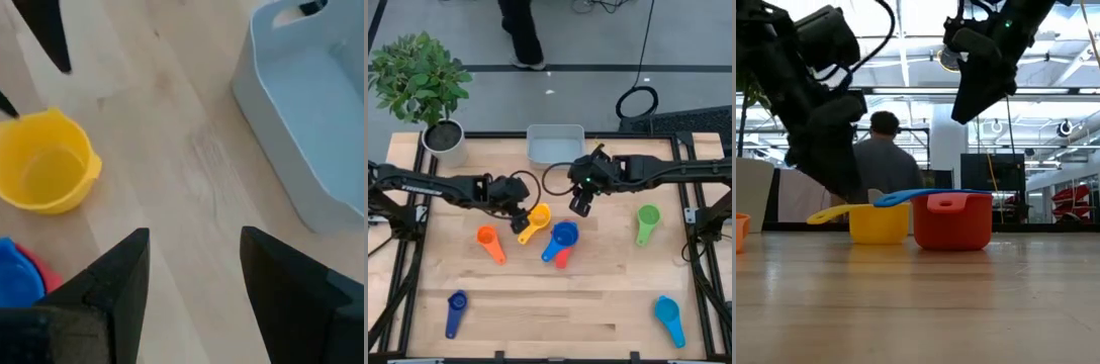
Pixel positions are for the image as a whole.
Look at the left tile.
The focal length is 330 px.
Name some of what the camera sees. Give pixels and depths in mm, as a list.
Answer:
- pale grey basket (343, 121): 337 mm
- yellow cup (40, 162): 278 mm

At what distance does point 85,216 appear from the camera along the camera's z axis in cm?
27.3

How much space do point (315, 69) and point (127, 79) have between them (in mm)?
194

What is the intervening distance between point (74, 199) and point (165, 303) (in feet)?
0.362

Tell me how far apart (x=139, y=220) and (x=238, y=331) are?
4.76 inches

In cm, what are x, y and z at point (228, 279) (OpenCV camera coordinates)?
(3.8, 8.2, 27.6)

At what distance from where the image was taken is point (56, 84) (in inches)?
11.96

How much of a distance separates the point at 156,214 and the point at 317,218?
0.135 metres

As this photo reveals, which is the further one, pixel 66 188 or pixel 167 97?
pixel 167 97

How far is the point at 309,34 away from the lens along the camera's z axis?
326mm

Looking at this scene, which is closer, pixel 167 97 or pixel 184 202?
pixel 184 202

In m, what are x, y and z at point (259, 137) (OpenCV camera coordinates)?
(0.072, -0.041, 0.312)

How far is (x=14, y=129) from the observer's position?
0.793ft

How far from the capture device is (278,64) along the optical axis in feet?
1.124

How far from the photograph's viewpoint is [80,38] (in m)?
0.323

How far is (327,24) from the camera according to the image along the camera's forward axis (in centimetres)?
32.2

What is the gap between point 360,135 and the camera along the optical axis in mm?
335

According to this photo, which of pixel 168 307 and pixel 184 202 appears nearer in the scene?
pixel 168 307
